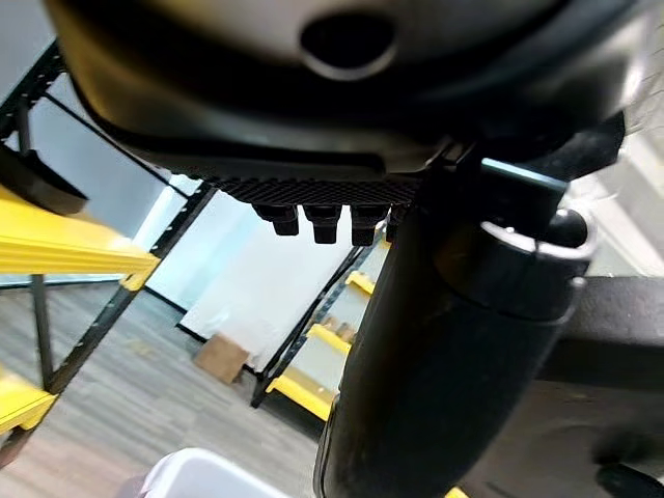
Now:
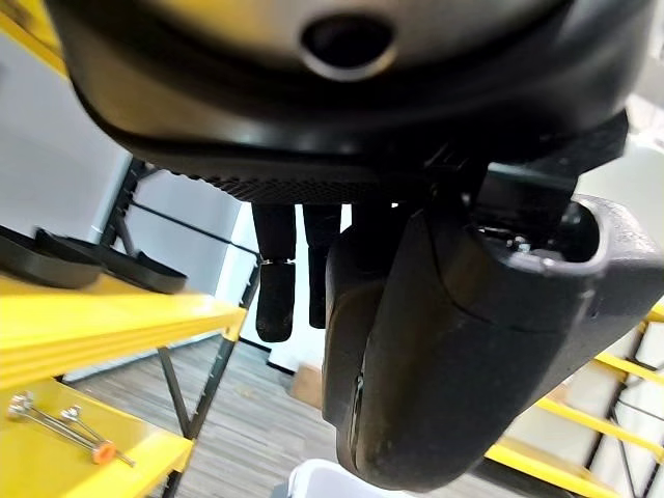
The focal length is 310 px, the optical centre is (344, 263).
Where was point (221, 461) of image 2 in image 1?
[90, 422]
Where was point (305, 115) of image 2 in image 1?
on the gripper
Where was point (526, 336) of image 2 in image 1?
on the gripper
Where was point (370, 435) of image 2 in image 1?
on the gripper
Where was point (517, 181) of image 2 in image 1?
on the gripper
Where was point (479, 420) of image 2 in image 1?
on the gripper
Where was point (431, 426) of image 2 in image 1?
on the gripper
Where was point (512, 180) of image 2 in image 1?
on the gripper
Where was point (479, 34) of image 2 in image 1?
on the gripper
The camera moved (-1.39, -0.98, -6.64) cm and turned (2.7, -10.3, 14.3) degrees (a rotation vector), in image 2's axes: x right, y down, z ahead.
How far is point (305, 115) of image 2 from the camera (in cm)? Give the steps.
Same point in image 1: it moves with the camera, so can't triangulate
Depth by eye ≈ 4.9 cm
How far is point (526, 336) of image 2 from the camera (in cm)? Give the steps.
Same point in image 1: it moves with the camera, so can't triangulate
Depth by eye ≈ 5.7 cm
